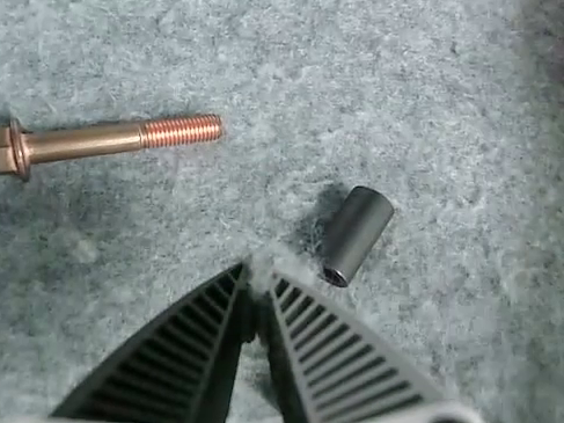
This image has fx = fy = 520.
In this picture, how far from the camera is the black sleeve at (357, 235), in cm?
18.2 centimetres
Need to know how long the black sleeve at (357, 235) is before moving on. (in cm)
3.7 centimetres
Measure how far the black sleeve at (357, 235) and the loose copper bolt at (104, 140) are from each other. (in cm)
9.1 centimetres
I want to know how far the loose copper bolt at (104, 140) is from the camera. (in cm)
17.4 centimetres
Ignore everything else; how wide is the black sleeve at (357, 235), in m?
0.018 metres
